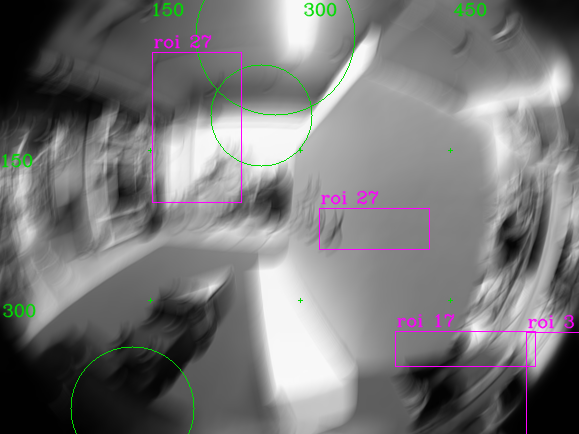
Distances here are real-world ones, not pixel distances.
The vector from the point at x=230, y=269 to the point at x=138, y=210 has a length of 3.4 meters.
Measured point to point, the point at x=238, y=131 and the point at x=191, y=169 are 1.6 meters apart.
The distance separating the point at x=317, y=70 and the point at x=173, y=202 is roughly 4.2 meters.
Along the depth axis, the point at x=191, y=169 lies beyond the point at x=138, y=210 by 1.5 meters.
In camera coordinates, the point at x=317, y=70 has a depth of 3.2 meters.
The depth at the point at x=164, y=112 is 3.7 meters.
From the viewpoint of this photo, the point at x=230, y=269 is 0.5 meters away.
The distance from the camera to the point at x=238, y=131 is 4.7 meters.
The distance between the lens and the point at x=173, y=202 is 3.6 meters.
